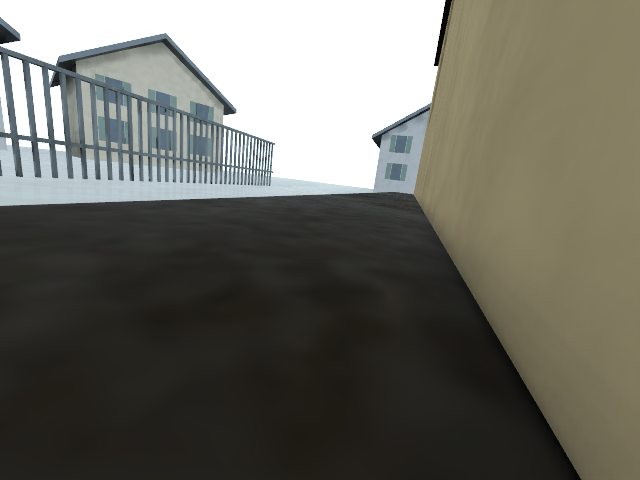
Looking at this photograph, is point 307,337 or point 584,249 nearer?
point 584,249

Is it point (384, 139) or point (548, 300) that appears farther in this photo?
point (384, 139)

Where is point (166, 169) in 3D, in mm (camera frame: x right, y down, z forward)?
(-2699, -1239, 4689)

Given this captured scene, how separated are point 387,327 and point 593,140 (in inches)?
3.63

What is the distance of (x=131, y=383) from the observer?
0.236ft

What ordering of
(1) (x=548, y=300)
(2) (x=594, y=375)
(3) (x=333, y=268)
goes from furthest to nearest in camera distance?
(3) (x=333, y=268), (1) (x=548, y=300), (2) (x=594, y=375)

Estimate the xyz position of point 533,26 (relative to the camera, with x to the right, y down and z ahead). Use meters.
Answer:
(0.117, -0.117, 0.146)

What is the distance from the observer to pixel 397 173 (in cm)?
1916.5

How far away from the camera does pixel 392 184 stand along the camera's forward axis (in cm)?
1945.8

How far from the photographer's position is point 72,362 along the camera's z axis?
0.252 feet

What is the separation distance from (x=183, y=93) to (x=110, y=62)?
343.0 centimetres

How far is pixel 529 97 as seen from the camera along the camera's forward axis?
0.432 feet

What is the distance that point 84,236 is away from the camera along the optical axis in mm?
192

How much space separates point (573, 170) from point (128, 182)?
187.60 inches

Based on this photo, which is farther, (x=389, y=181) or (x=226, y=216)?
(x=389, y=181)

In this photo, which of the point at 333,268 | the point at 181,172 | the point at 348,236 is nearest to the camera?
the point at 333,268

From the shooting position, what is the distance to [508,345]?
104mm

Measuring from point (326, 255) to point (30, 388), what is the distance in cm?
17.2

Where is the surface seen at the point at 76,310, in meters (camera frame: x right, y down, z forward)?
(-0.093, 0.027, 0.102)

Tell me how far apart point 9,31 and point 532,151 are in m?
18.271

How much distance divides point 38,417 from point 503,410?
119mm

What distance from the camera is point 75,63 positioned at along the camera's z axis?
487.82 inches

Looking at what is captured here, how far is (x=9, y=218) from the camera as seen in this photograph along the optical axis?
214 millimetres
